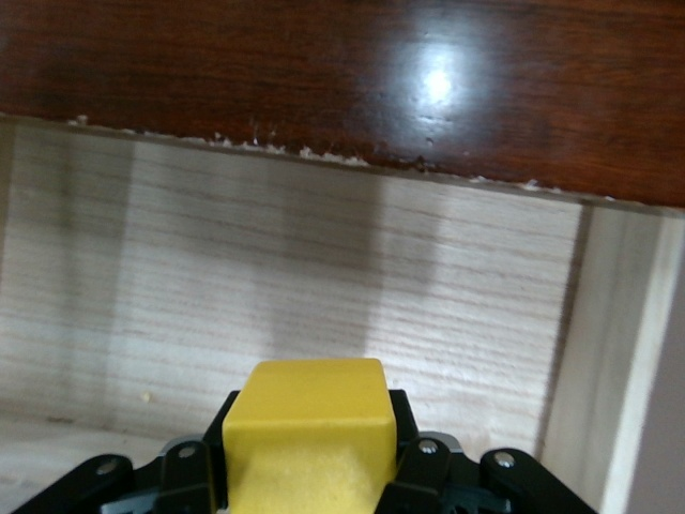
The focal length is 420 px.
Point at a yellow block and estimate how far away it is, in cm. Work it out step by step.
Position in the image: (310, 433)
Edges: (223, 436), (395, 436)
Size in the image = 395 - 223 = 172 px
Physical size ≈ 4.8 cm
Depth = focal length × physical size / size in the image = 420 × 4.8 / 172 = 11.7 cm
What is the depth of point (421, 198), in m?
0.211
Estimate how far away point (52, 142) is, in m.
0.214
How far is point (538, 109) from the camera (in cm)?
12.2
